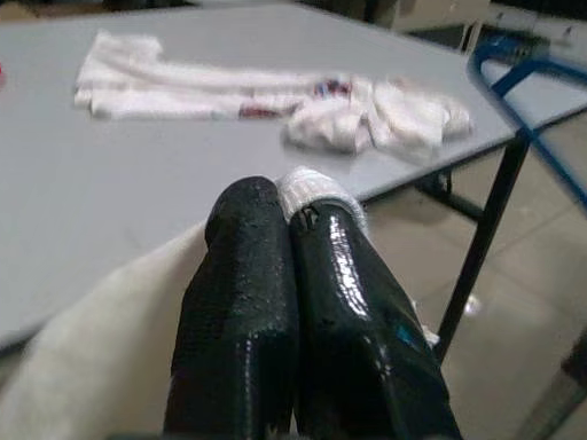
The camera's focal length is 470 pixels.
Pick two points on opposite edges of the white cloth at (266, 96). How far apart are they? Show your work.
True size ≈ 45.5 cm
Edges: (80, 69), (471, 127)
Size in pixels = √((471 − 80)² + (127 − 69)²) = 395 px
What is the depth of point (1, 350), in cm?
24.5
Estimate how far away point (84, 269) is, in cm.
29.3
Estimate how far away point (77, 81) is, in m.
0.537
